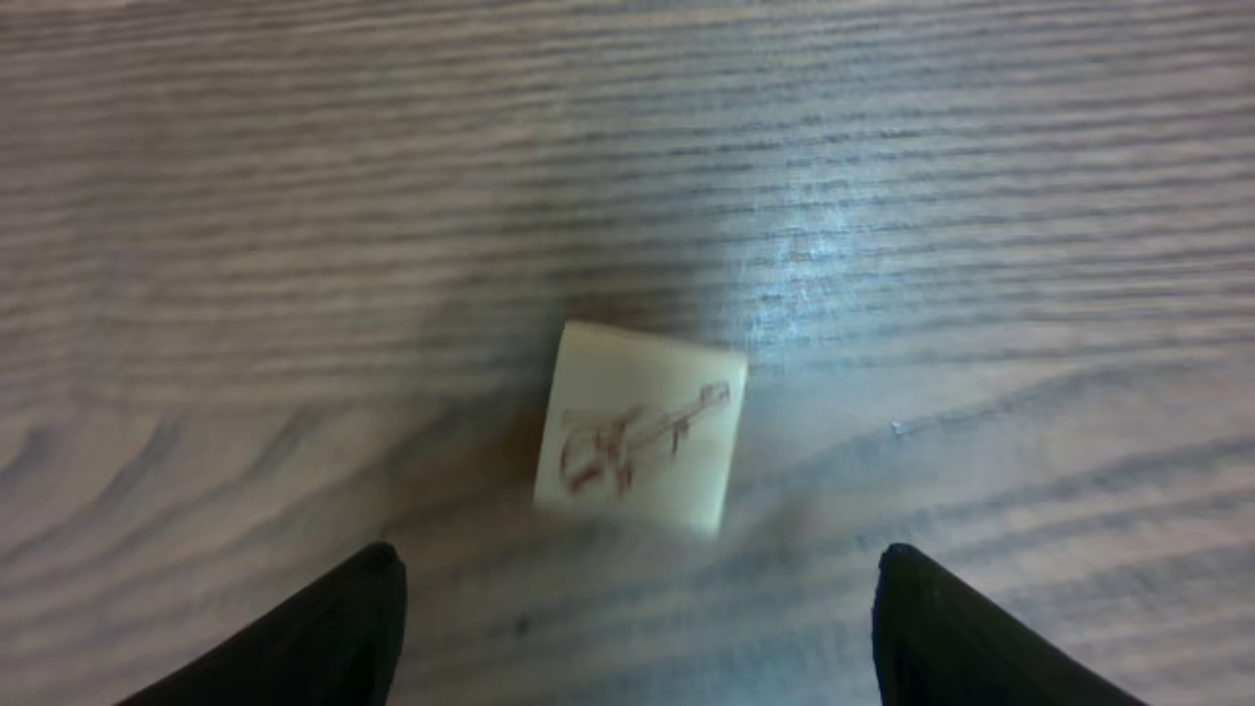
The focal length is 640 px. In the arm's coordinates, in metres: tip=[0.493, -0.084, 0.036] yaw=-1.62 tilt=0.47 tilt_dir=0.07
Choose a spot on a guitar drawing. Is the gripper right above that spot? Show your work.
Guitar drawing: pixel (640, 455)
Where the gripper would land: (636, 521)
Error right in the picture ≈ 0.002 m
Error up in the picture ≈ 0.018 m
Picture right, in the arm's axes = (cos(yaw), sin(yaw)) = (cos(-1.62), sin(-1.62)) = (-0.049, -0.999)
Picture up, in the arm's axes = (-sin(yaw), cos(yaw)) = (0.999, -0.049)
Move = error right * picture right + error up * picture up = 0.002 * (-0.049, -0.999) + 0.018 * (0.999, -0.049) = (0.018, -0.003) m
Goal = tip + move = (0.493, -0.084) + (0.018, -0.003) = (0.511, -0.087) m
Distance to move = sqrt(0.018^2 + (-0.003)^2) = 0.018 m
Lined up (within 0.02 m)? 0.018 < 0.02, so yes
